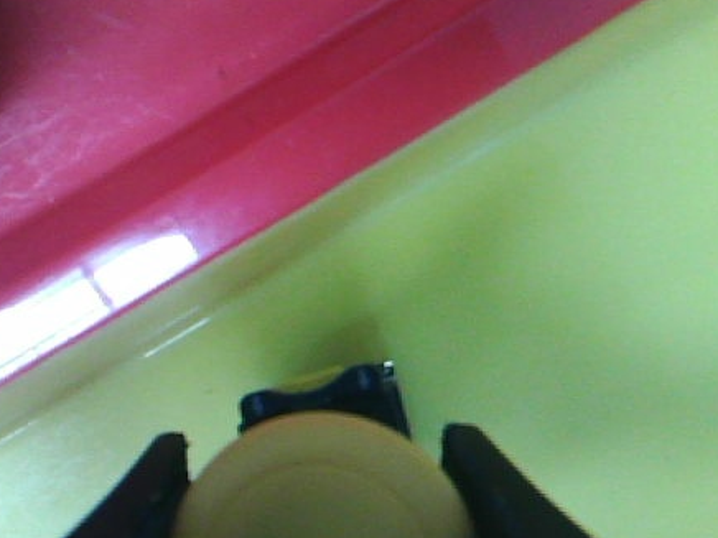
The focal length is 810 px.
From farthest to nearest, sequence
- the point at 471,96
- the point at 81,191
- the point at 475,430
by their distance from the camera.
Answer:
the point at 81,191
the point at 471,96
the point at 475,430

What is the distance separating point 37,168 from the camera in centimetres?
16.1

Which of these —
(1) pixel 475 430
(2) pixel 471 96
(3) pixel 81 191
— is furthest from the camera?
(3) pixel 81 191

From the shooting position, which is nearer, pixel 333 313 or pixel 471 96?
pixel 471 96

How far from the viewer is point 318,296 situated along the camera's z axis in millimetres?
172

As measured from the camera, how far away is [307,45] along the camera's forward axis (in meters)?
0.164

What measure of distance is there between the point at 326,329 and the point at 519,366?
0.141ft

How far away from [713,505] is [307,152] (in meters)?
0.125

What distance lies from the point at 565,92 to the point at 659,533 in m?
0.100

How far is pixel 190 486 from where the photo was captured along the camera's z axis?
0.311 feet

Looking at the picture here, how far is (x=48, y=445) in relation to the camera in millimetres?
168

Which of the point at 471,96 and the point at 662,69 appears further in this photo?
the point at 662,69

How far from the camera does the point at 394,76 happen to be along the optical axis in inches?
5.48

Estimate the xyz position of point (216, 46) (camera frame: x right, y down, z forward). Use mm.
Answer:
(-29, -45, 163)

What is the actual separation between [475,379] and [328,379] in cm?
5.0

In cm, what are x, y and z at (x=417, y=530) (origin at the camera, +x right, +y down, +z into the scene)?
(0.6, 2.9, 9.1)

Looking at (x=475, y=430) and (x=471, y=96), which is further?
(x=471, y=96)

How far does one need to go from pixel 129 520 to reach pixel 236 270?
77 millimetres

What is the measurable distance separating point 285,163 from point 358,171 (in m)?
0.013

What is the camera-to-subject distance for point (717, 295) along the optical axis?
0.183 m

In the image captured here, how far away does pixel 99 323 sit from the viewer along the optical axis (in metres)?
0.136

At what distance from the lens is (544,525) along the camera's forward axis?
87mm

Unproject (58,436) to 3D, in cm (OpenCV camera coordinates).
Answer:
(-6.3, 3.5, 16.8)
